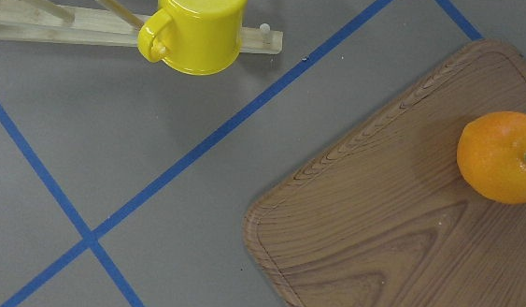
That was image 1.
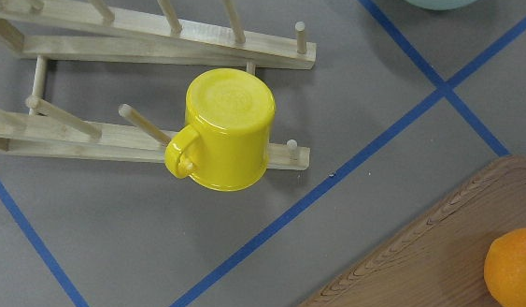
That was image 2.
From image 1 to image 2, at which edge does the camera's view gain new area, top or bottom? Top.
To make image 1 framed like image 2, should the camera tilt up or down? Up.
